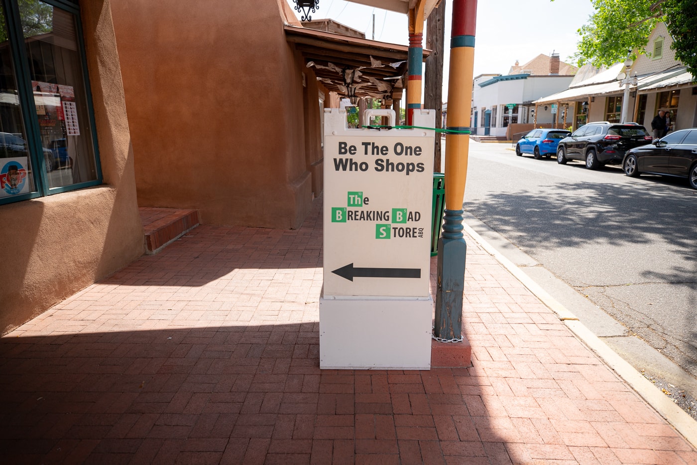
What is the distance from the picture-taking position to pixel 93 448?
2.67 m

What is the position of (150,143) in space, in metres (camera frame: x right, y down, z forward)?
(-3.33, -1.50, 8.05)

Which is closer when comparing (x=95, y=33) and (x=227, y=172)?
(x=95, y=33)

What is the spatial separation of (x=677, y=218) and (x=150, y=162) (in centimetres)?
947

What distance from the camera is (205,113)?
7902 millimetres

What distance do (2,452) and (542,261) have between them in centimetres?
607

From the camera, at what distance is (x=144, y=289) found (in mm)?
5184

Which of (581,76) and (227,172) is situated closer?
(227,172)

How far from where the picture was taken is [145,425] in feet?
9.43

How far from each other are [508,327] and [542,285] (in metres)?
1.53

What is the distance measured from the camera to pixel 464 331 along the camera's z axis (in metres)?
4.21

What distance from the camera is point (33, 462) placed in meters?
2.57

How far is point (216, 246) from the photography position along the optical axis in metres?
7.00

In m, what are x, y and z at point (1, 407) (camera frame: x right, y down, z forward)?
(-2.21, 1.11, 3.05)

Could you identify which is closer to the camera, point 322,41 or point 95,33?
point 95,33

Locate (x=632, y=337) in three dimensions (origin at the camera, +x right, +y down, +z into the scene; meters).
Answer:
(2.53, 0.93, 4.27)

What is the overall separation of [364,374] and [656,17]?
2070cm

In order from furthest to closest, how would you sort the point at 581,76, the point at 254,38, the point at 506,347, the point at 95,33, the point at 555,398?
the point at 581,76 > the point at 254,38 > the point at 95,33 > the point at 506,347 > the point at 555,398

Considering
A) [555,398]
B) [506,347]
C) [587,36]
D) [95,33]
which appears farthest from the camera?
[587,36]

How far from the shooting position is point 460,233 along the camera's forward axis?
3533 millimetres

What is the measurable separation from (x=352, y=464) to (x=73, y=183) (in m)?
4.35

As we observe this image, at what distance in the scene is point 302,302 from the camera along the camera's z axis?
16.0 feet

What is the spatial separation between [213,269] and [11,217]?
228 cm
